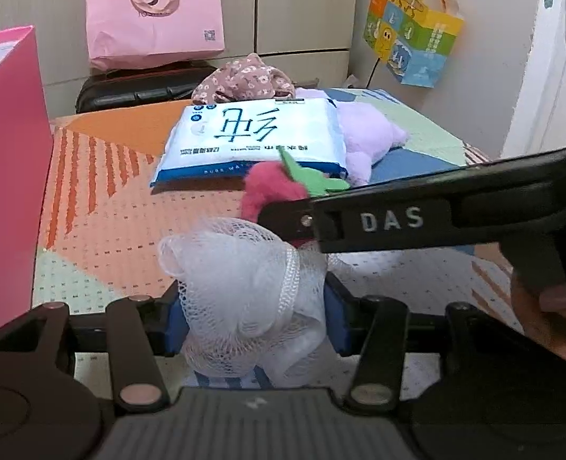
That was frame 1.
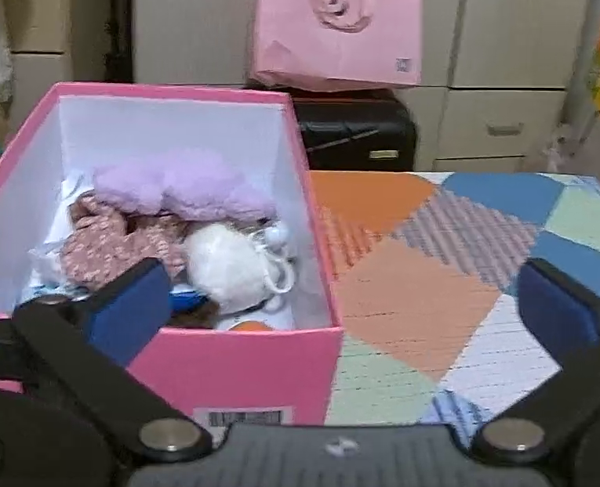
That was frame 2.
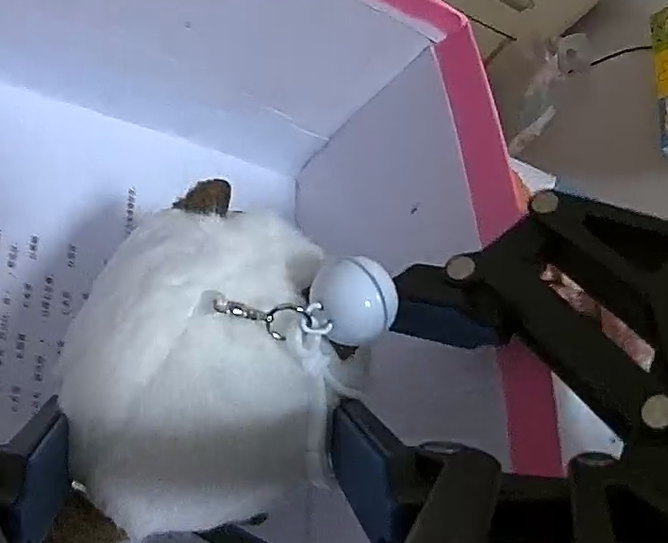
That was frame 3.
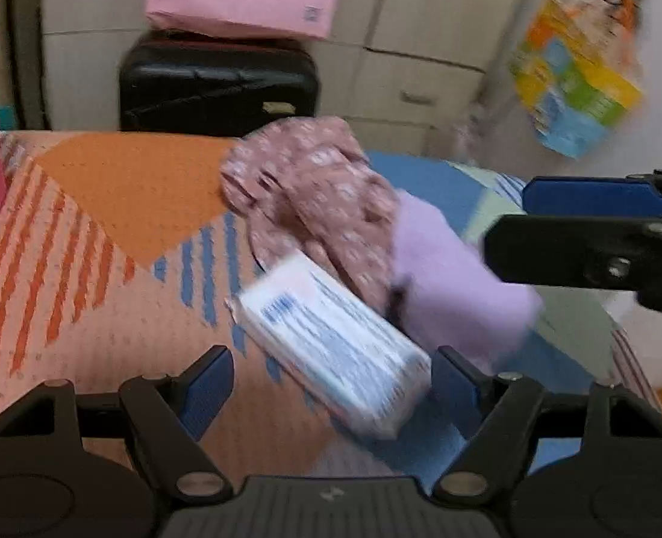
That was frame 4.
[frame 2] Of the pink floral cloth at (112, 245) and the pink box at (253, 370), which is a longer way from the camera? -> Between the pink box at (253, 370) and the pink floral cloth at (112, 245), the one that lies farther from the camera is the pink floral cloth.
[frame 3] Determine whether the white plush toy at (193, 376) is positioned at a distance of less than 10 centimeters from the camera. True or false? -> false
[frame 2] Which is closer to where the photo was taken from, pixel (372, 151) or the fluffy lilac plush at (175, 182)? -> Of the two, pixel (372, 151) and the fluffy lilac plush at (175, 182), the one nearest the camera is the fluffy lilac plush at (175, 182).
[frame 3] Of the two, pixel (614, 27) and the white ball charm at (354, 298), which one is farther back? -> Of pixel (614, 27) and the white ball charm at (354, 298), the one with the larger depth is pixel (614, 27).
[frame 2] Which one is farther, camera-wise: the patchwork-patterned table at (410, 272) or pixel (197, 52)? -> Of the two, the patchwork-patterned table at (410, 272) and pixel (197, 52), the farther is pixel (197, 52).
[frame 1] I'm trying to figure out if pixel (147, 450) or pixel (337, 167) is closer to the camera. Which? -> Between pixel (147, 450) and pixel (337, 167), the one more in the foreground is pixel (147, 450).
